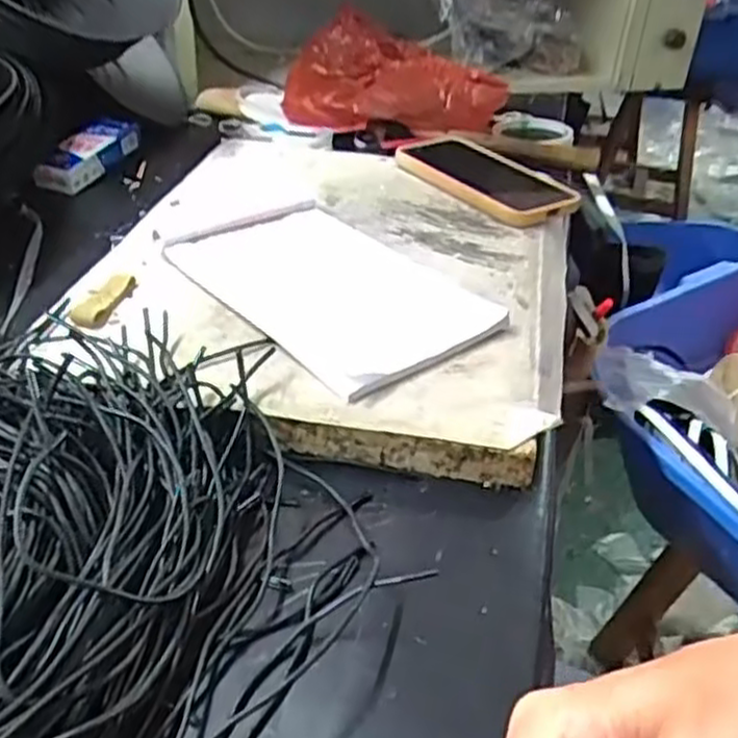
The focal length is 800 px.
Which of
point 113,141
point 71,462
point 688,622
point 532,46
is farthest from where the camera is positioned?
point 688,622

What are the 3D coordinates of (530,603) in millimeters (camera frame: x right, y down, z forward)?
(72, 104, 355)

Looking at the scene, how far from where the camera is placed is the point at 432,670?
32.1 centimetres

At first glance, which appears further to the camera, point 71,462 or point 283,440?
point 283,440

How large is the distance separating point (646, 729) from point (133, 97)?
2.916 ft

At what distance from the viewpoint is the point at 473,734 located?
299 millimetres

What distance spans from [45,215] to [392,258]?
299mm

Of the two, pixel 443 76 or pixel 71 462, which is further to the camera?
pixel 443 76

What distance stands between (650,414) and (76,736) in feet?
1.586

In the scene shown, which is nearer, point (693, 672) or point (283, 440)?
point (693, 672)

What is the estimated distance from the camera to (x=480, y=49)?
3.355 feet

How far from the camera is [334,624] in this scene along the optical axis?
338 mm

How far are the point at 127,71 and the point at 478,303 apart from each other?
597 millimetres

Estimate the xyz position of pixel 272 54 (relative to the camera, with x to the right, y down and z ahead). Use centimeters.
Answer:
(-13.1, -42.5, 108.3)

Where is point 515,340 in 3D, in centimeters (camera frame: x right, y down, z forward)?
(8.8, -1.7, 48.1)

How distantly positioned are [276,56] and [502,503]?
2.813 ft

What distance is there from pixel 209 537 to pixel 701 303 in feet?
2.008

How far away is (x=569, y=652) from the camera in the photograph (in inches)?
44.57

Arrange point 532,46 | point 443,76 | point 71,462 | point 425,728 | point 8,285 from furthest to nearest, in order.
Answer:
point 532,46 > point 443,76 > point 8,285 > point 71,462 > point 425,728

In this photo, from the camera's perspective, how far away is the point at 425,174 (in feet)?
2.258

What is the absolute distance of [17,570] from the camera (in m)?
0.292

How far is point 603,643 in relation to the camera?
1.143m

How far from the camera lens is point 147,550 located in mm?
336
